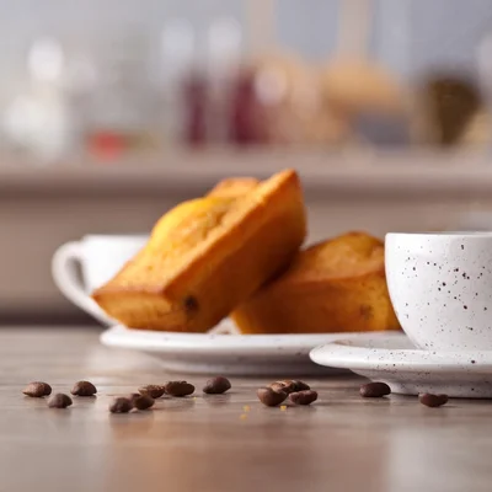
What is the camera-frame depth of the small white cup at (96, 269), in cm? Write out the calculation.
Edges: (55, 250), (138, 250)
True size across the line of sight ≈ 4.5 cm
Size in the image = 138 - 55 = 83 px
Focal length ≈ 2050 px
Depth = focal length × true size / size in the image = 2050 × 4.5 / 83 = 111.1 cm
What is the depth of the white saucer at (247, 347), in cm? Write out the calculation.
Edges: (108, 328), (363, 336)
True size across the line of sight ≈ 11.3 cm
Size in the image = √((363 - 108)² + (336 - 328)²) = 255 px
Depth = focal length × true size / size in the image = 2050 × 11.3 / 255 = 90.8 cm
